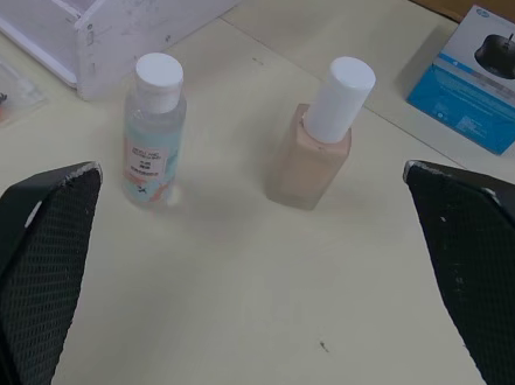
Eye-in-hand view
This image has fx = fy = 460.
> Determine the 3D coordinates of the beige bottle in the camera frame, defined as x right, y forward, z up, and express them in millimetres.
(54, 256, -11)
